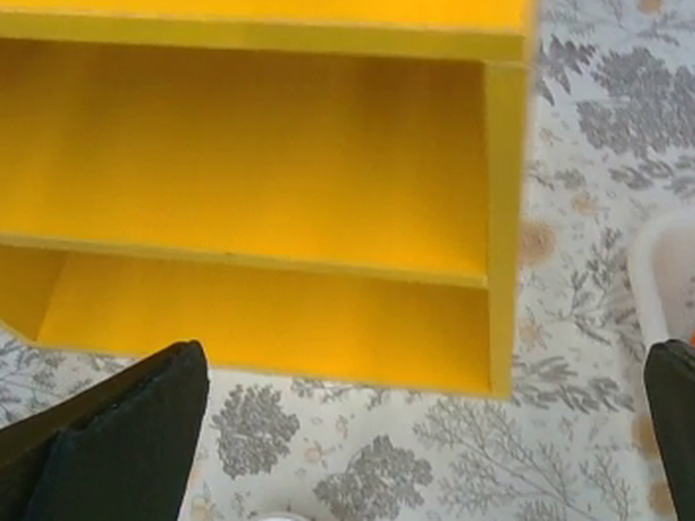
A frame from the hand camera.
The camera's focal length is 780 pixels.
point (642, 399) camera depth (centimeters):
48.8
depth at point (245, 62) (centimeters):
41.6
dist point (149, 427) to point (620, 20) (centimeters):
60.7
depth reading for point (149, 427) (centimeters):
12.6
camera range to point (439, 310) (centimeters):
52.7
